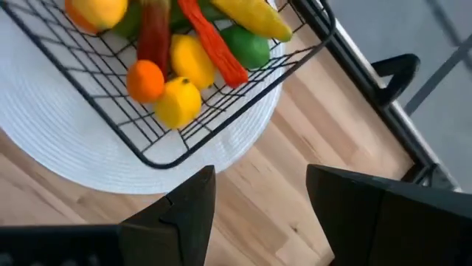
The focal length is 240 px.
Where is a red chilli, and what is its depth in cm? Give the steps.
Location: (210, 40)
Endpoints: (203, 47), (220, 36)
Apparent span = sqrt((220 - 203)^2 + (47 - 36)^2) = 20 px
Actual span ≈ 2.3 cm
Distance from the camera = focal length * actual span / apparent span = 240 * 2.3 / 20 = 27.6 cm
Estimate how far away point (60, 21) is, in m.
0.282
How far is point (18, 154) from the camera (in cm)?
28.0
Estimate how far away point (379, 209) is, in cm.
6.2
